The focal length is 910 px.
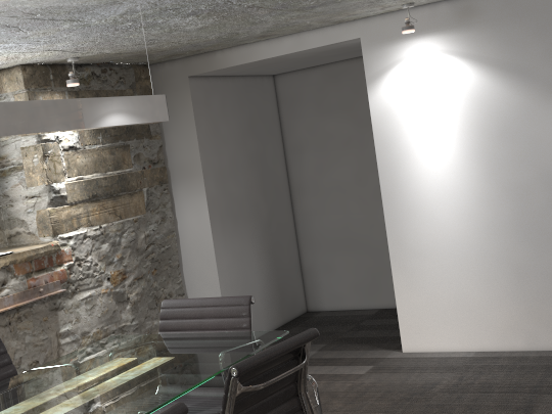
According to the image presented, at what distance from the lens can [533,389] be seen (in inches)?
190

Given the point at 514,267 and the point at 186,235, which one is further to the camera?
the point at 186,235

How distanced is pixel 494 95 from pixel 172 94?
2244 millimetres

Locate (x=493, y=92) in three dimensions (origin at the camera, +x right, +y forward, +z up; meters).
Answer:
(1.27, 5.49, 0.67)

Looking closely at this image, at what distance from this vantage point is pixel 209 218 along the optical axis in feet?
21.2

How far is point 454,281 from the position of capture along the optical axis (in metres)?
5.74

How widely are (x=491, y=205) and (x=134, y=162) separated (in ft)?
7.74

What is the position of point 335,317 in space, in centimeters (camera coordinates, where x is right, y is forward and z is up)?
(48, 735, -89)

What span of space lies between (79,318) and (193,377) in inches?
99.6

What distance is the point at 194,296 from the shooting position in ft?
21.6

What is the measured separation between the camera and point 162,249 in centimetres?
636

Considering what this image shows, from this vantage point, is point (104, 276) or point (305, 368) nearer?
point (305, 368)

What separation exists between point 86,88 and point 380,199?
8.73 feet

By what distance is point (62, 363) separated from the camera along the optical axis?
3.64 m

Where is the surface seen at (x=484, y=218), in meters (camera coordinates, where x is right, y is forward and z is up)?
(1.25, 5.60, -0.07)

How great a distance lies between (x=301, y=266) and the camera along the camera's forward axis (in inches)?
304

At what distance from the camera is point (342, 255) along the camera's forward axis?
7.53 m

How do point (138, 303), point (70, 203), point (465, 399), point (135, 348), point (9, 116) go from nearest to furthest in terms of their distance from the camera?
point (9, 116) → point (135, 348) → point (465, 399) → point (70, 203) → point (138, 303)

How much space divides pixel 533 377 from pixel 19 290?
2.87 metres

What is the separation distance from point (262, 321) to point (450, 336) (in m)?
1.71

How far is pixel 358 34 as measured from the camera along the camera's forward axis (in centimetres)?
580

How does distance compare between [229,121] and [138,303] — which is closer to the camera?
[138,303]

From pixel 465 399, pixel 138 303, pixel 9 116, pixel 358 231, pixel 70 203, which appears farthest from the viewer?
pixel 358 231
